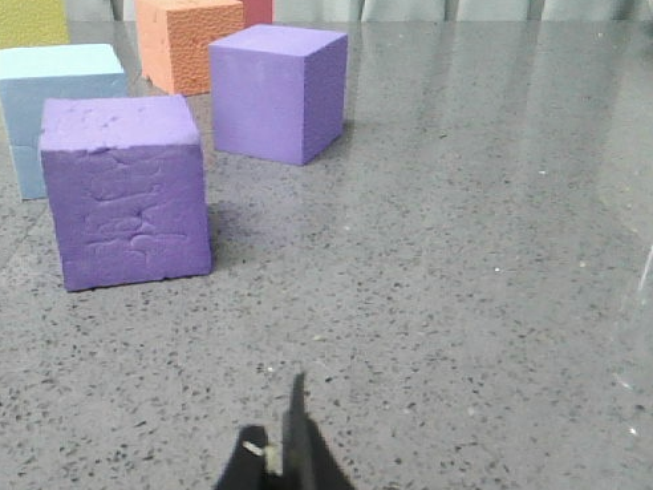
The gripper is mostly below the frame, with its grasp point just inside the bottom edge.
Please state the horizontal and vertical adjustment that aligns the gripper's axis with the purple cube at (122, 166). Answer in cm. 5.8 cm to the left and 3.0 cm up
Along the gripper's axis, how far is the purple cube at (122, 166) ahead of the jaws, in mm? roughly 144 mm
